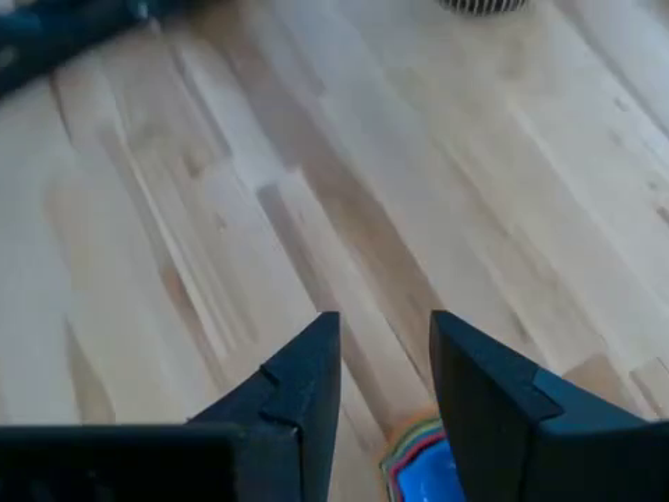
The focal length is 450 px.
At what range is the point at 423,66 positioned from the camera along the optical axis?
398 mm

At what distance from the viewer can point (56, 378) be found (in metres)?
0.380

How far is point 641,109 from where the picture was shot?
0.360 metres

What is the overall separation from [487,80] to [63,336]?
42.4 cm

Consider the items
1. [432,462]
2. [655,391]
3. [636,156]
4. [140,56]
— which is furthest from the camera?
[140,56]

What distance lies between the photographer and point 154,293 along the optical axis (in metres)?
0.385

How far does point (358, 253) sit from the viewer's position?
14.46 inches

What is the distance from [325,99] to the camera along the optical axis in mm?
404

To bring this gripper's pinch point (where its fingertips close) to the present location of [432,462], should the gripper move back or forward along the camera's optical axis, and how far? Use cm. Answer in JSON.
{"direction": "forward", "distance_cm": 15.3}

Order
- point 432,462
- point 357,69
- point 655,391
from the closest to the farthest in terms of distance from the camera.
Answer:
point 432,462
point 655,391
point 357,69

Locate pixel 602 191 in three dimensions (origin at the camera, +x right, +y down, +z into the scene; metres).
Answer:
(0.212, -0.047, 0.350)

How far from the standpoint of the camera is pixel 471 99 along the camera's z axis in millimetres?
384

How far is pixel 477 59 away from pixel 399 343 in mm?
255

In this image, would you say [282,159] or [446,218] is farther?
[282,159]

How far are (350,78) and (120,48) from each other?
23.5cm

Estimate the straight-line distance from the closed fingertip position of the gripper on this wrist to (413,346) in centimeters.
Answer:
24.6

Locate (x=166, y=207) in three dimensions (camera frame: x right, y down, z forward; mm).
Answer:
(-148, -39, 402)

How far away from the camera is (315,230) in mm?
377

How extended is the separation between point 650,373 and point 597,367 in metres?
0.036

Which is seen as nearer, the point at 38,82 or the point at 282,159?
the point at 282,159

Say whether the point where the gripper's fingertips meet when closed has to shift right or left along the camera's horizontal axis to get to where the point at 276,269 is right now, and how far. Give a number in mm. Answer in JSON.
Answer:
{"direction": "left", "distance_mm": 61}

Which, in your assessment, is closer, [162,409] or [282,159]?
[162,409]

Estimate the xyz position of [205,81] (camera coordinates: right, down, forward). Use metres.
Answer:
(-0.121, -0.159, 0.427)

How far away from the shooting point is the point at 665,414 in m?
0.308

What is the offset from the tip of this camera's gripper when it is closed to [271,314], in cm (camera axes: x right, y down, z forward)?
(-6.4, 3.2, 25.8)

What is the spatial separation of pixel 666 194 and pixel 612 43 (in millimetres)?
139

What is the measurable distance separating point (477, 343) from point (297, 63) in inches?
15.25
